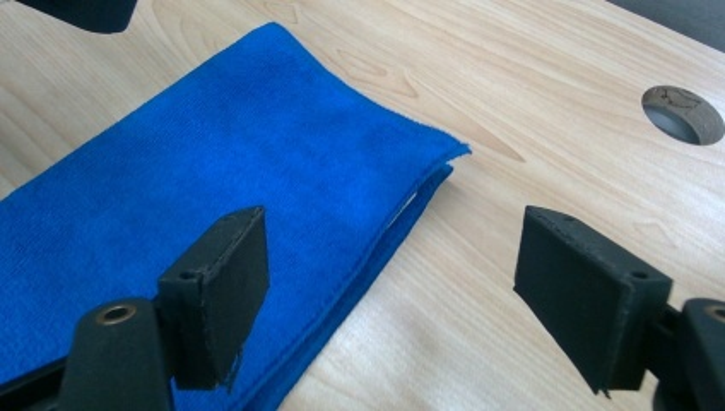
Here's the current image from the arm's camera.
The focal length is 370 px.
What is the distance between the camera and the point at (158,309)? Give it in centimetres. Estimated at 6.6cm.
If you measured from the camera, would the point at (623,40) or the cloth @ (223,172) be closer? Pretty sure it's the cloth @ (223,172).
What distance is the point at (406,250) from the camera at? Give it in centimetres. It's roughly 17.5cm from the lens.
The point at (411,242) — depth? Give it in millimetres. The camera is 177mm from the point at (411,242).
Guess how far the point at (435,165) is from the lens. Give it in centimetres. Its depth is about 16.6cm.
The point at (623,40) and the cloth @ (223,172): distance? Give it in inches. About 11.4in apart.
